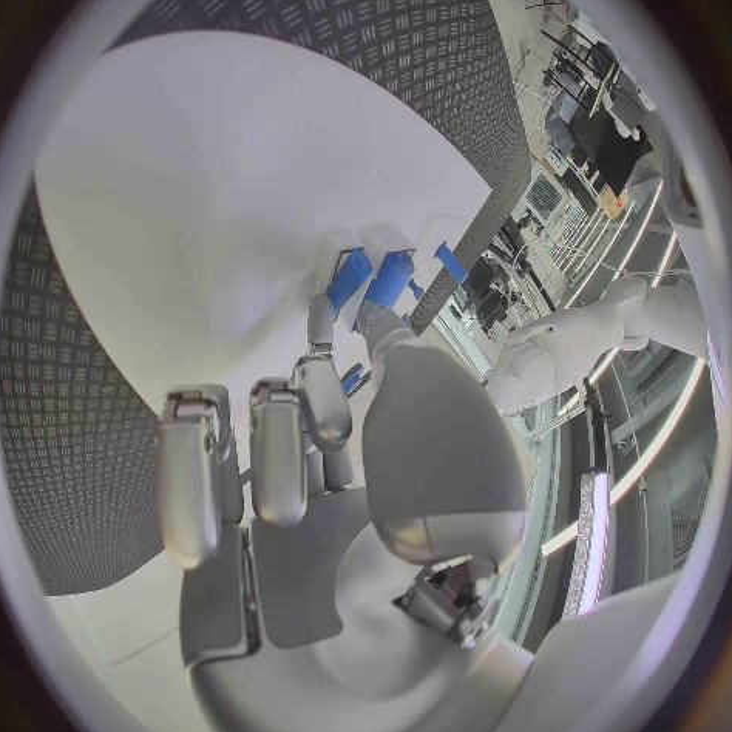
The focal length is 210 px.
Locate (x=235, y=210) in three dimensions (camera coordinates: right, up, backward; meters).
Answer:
(-0.047, 0.046, -0.059)

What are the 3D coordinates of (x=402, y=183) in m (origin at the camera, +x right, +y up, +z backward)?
(0.024, 0.094, -0.112)

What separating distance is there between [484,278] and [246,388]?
73.99 inches

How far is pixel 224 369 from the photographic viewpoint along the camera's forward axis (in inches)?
4.38

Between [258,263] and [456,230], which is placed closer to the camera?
[258,263]

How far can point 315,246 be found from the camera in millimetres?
102

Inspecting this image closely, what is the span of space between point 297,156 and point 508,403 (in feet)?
1.161

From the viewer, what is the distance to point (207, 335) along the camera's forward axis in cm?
8.5

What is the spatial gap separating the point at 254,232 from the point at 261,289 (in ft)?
0.092

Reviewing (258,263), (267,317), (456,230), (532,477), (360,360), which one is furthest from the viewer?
(532,477)

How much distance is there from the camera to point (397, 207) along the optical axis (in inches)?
4.99

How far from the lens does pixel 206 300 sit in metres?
0.073

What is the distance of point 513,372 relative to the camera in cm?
28.4

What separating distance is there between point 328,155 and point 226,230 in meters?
0.048

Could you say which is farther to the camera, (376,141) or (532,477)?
(532,477)

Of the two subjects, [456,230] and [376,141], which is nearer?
[376,141]

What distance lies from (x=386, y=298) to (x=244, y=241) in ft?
0.325

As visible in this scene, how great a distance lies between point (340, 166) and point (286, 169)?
2.7cm

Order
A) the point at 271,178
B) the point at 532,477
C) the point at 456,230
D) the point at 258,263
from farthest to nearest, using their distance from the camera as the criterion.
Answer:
the point at 532,477, the point at 456,230, the point at 258,263, the point at 271,178

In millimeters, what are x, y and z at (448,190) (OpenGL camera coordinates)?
(76, 128, -156)

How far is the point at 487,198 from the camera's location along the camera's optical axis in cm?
24.5

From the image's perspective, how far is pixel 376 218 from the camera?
12.0cm

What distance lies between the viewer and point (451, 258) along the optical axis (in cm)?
21.4
